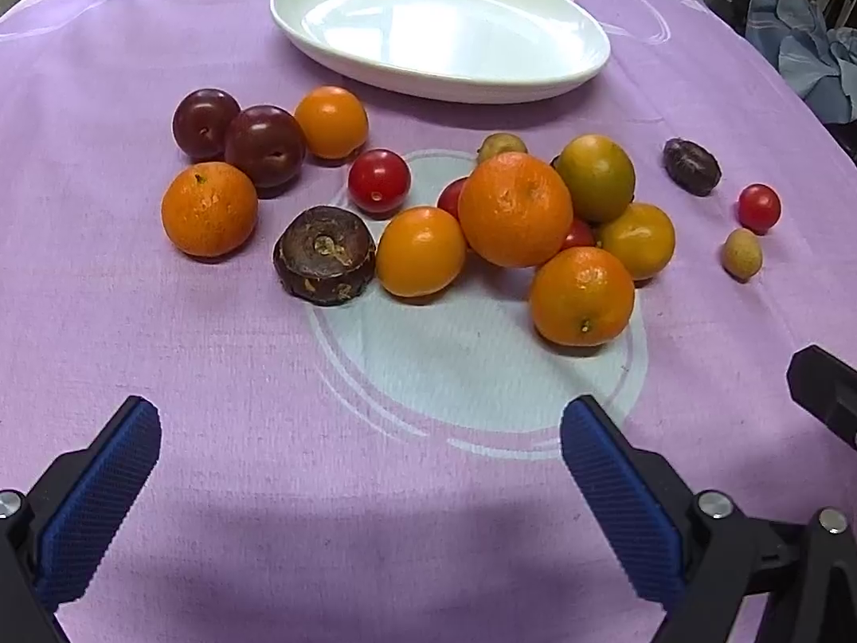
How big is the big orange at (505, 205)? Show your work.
Real size ≈ 4.3 cm
Opposite edges: (464, 185), (566, 236)
Size in the image = √((566 - 464)² + (236 - 185)²) = 114 px
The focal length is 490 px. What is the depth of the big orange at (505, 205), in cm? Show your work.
Depth = focal length · real size / size in the image = 490 · 4.3 / 114 = 18.5 cm
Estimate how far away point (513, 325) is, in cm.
19.7
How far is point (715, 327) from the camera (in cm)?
19.5
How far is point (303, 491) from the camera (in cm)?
15.5
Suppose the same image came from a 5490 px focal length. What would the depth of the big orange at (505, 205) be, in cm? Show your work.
Depth = focal length · real size / size in the image = 5490 · 4.3 / 114 = 207.1 cm
